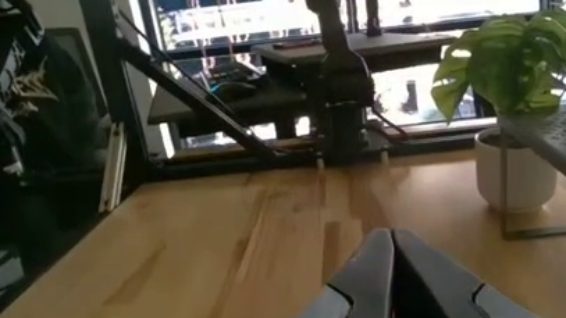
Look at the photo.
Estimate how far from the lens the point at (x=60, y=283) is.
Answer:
~21.3 inches
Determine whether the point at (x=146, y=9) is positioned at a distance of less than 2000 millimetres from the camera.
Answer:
no
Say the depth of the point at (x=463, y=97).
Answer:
~17.5 inches
